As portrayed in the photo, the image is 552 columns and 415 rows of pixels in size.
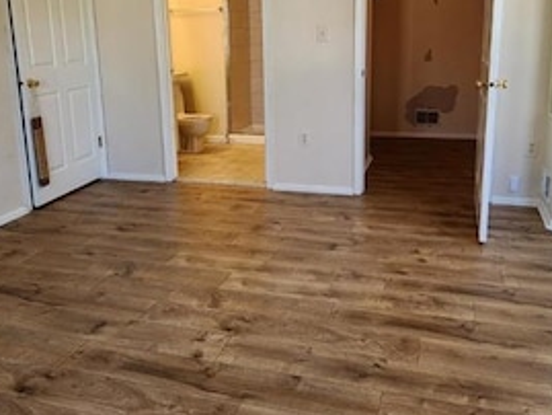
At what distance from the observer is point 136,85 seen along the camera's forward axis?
4.22 metres

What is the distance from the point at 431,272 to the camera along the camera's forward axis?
270cm

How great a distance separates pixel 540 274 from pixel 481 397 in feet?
3.57

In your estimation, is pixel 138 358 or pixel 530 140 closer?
pixel 138 358

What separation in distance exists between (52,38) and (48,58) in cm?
16

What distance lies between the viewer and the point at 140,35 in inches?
160

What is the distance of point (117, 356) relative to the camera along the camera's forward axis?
210cm

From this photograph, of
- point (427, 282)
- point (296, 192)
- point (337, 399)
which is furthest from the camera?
point (296, 192)

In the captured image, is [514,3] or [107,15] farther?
[107,15]

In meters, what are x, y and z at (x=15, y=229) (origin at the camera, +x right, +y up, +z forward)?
(-1.71, -0.11, 3.45)

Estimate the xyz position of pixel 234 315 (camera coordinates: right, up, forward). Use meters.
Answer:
(-0.18, -0.46, 2.36)

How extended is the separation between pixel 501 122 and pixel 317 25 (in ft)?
4.85

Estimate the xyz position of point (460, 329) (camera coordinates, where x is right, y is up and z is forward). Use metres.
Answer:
(0.77, -0.49, 2.21)

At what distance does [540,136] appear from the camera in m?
3.47

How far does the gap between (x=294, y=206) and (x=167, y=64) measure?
1.59 m

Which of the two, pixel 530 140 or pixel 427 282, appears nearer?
pixel 427 282

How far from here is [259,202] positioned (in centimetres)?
386

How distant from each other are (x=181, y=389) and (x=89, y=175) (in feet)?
9.58

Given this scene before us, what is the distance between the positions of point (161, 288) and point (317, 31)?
2.15 meters

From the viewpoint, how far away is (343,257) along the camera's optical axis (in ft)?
9.49

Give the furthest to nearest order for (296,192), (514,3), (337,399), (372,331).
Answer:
(296,192) > (514,3) > (372,331) > (337,399)

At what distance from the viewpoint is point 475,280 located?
8.57ft

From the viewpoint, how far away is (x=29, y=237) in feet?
10.8
